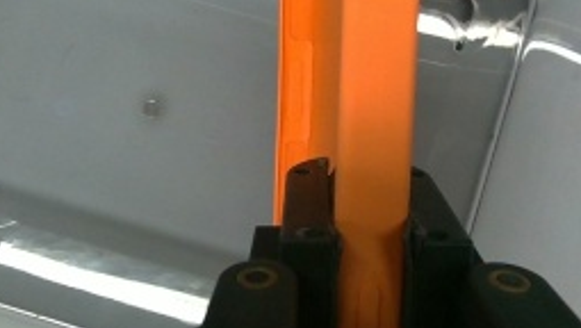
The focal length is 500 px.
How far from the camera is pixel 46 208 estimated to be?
0.574ft

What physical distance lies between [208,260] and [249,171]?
3.3 centimetres

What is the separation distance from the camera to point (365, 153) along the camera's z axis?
0.075 m

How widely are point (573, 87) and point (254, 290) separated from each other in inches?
5.40

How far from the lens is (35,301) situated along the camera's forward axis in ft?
0.582

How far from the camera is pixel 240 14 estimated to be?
0.166 metres

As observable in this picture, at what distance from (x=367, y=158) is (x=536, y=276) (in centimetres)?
2.9

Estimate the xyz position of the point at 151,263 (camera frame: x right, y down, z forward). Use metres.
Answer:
(-0.048, 0.034, 0.172)

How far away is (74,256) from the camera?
0.175 metres

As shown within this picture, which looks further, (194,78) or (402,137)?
(194,78)

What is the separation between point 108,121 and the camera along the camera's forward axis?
171 mm

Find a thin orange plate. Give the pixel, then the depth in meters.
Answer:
[347, 60], 0.073 meters

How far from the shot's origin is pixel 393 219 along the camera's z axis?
7.6 centimetres

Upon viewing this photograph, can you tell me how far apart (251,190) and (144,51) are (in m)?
0.060

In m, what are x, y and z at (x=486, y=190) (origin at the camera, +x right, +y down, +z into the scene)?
(0.064, 0.009, 0.160)

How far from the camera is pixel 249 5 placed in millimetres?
165

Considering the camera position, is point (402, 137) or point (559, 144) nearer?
point (402, 137)

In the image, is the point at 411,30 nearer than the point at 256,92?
Yes
